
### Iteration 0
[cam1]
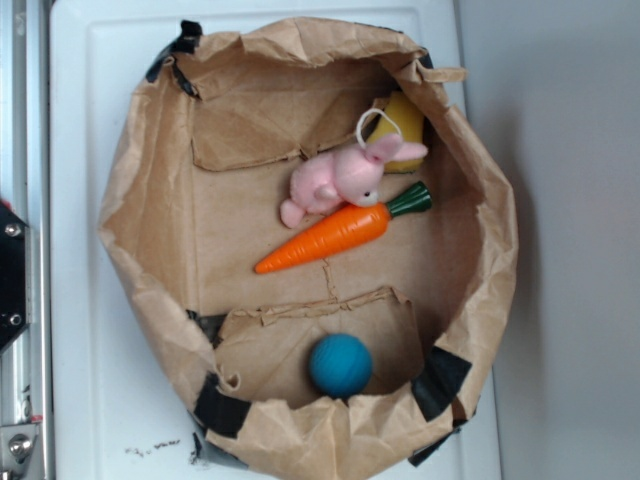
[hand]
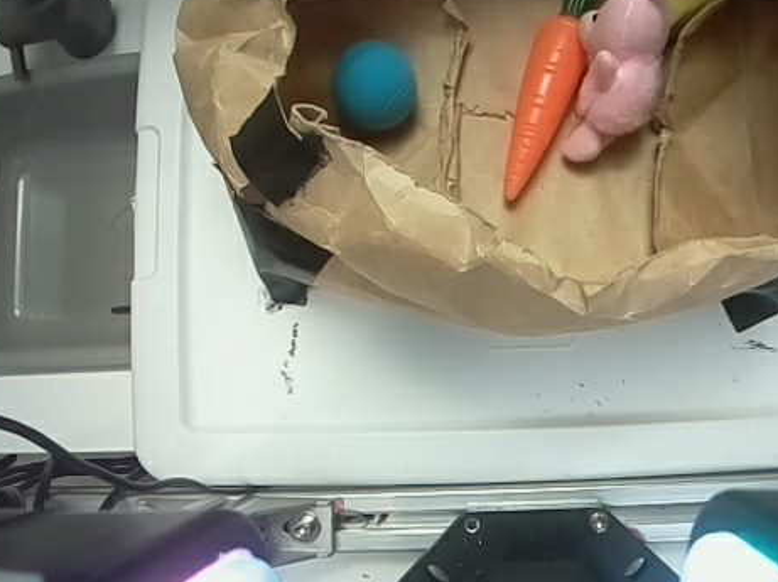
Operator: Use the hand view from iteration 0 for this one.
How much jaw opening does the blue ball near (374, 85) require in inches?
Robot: 1.5 inches

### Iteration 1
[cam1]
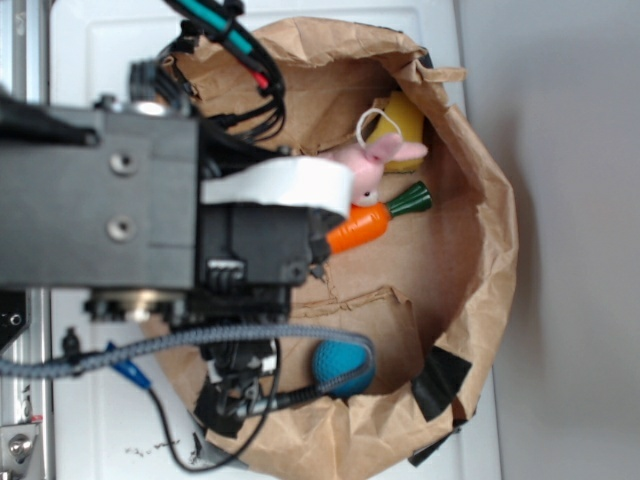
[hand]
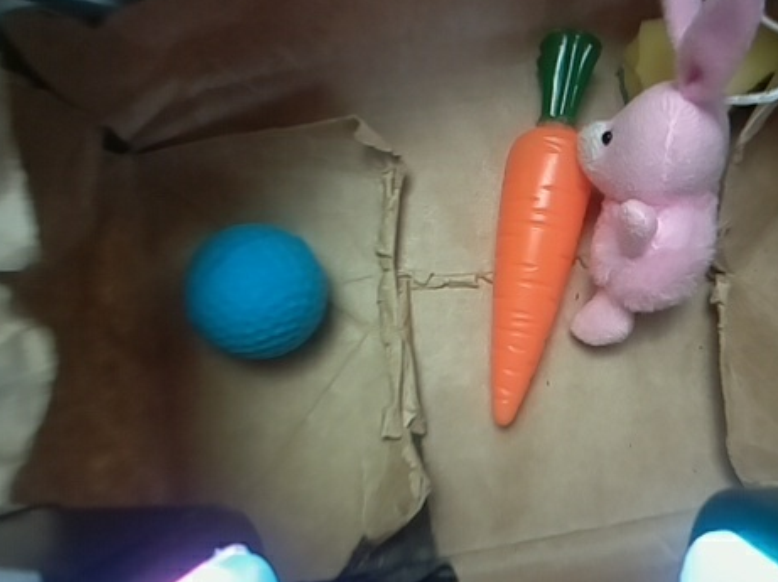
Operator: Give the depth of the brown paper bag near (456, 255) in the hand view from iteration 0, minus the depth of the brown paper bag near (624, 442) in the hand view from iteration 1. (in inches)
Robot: -1.0 inches
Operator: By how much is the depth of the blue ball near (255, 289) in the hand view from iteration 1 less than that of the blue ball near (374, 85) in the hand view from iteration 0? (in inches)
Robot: 3.9 inches
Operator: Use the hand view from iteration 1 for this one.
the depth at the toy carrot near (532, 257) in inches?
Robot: 6.9 inches
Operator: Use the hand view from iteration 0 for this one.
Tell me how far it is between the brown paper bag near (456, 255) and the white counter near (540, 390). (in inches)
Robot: 5.2 inches
